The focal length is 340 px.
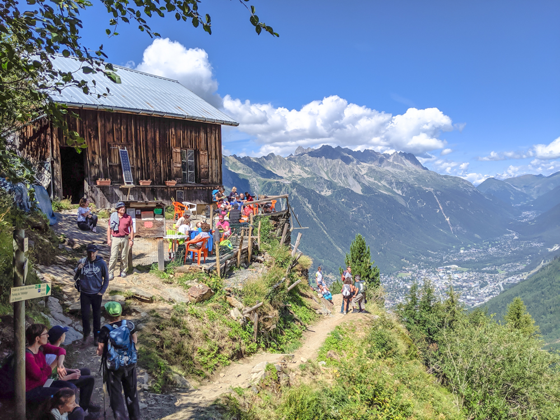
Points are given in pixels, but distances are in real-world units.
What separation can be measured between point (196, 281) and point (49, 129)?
1142cm

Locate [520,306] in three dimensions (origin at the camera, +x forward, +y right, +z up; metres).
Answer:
(36.62, 26.22, -10.53)

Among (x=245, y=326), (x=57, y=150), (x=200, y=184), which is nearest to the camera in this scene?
(x=245, y=326)

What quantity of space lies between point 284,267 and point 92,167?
1076cm

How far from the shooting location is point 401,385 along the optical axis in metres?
10.6

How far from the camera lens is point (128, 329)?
4.76 m

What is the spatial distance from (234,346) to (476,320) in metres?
24.7

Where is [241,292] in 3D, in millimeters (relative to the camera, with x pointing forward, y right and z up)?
(11305, -1291, -2760)

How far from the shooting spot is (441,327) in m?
19.9

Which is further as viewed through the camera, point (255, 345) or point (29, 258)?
point (255, 345)

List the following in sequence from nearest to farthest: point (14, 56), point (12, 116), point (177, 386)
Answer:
point (14, 56)
point (12, 116)
point (177, 386)

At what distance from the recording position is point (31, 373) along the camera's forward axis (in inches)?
161

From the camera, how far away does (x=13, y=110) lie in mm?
4070

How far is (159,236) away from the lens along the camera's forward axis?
11508 mm

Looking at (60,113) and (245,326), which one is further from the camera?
(245,326)

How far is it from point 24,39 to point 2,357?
4.27m

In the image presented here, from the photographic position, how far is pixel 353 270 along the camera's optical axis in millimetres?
31594

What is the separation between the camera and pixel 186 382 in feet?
22.6

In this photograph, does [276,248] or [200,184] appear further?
[200,184]

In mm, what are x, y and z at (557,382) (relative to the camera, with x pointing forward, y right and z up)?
(15352, 12677, -7893)

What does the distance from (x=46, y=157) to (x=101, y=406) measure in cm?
1463

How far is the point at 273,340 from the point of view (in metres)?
11.4

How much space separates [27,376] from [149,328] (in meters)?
3.69
